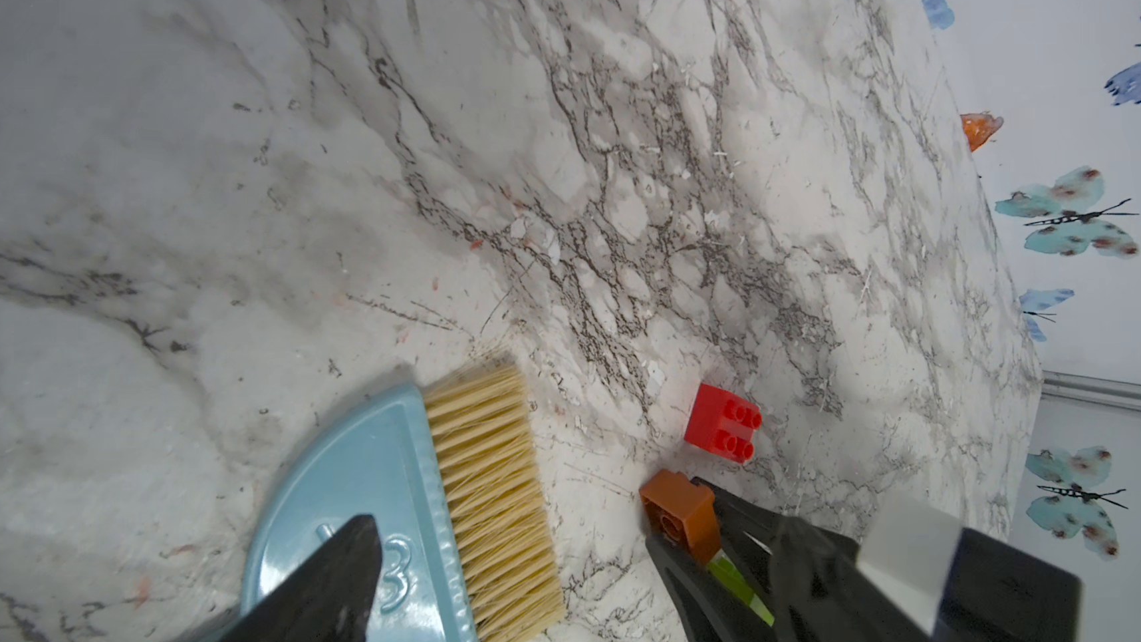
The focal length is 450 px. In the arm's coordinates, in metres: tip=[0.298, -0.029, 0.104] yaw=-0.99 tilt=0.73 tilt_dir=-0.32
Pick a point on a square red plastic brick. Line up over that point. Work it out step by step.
Square red plastic brick: pixel (724, 420)
Where the gripper would land: (440, 420)
Error right in the image ~ 0.146 m
Error up in the image ~ -0.025 m
Image right, in the arm's axes = (cos(yaw), sin(yaw)) = (cos(-0.99), sin(-0.99)) = (0.549, -0.836)
Image up, in the arm's axes = (-sin(yaw), cos(yaw)) = (0.836, 0.549)
Move = error right * image right + error up * image up = 0.146 * (0.549, -0.836) + (-0.025) * (0.836, 0.549) = (0.059, -0.136) m
Target = tip + move = (0.298, -0.029) + (0.059, -0.136) = (0.357, -0.165) m
Distance to move = sqrt(0.059**2 + (-0.136)**2) = 0.148 m
Lined up to begin with (within 0.02 m)? 0.148 >= 0.02, so no
